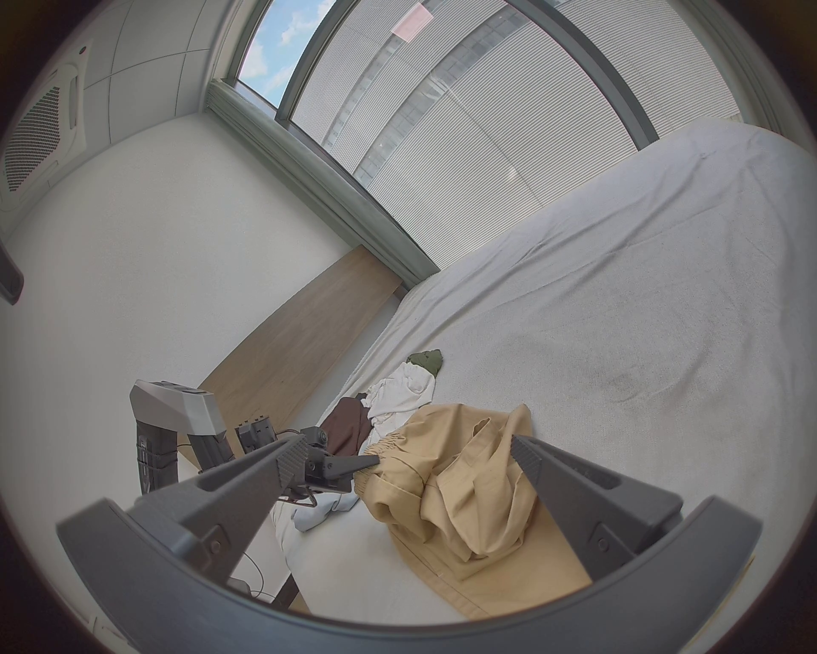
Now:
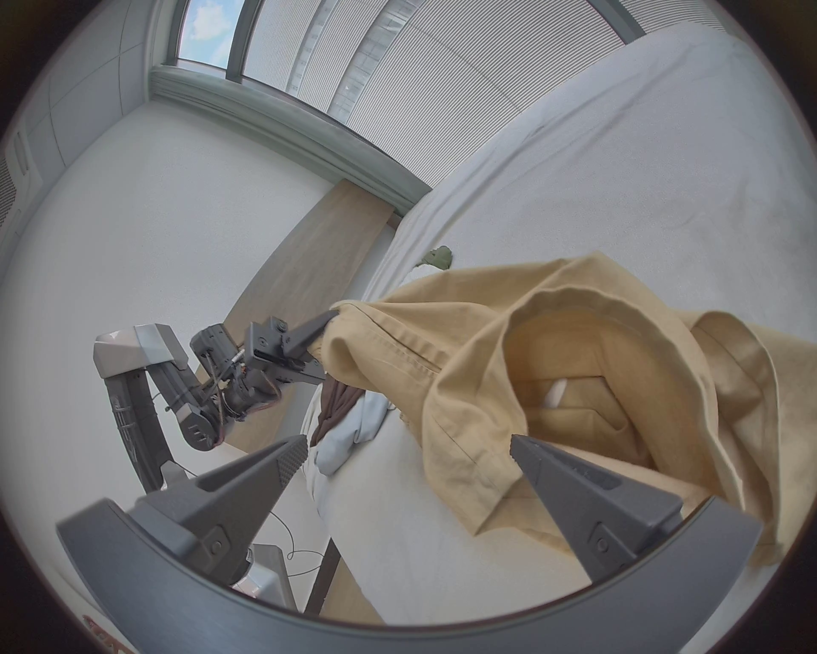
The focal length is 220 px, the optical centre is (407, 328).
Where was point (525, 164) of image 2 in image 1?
[519, 285]
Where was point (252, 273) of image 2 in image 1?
[260, 319]
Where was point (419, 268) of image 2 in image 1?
[413, 368]
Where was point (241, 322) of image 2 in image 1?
[241, 365]
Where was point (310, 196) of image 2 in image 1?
[328, 255]
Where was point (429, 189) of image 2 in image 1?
[437, 270]
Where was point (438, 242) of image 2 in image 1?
[433, 340]
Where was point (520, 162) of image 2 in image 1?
[515, 281]
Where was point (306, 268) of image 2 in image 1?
[311, 325]
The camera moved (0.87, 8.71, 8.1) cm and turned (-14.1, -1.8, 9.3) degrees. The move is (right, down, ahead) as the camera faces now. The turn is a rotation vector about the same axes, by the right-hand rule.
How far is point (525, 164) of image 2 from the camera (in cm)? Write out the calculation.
Match in image 1: (519, 285)
Lens distortion: too large to triangulate
Depth ≈ 38.0 cm
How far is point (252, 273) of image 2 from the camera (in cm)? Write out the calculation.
Match in image 1: (260, 319)
Lens distortion: too large to triangulate
Depth ≈ 86.7 cm
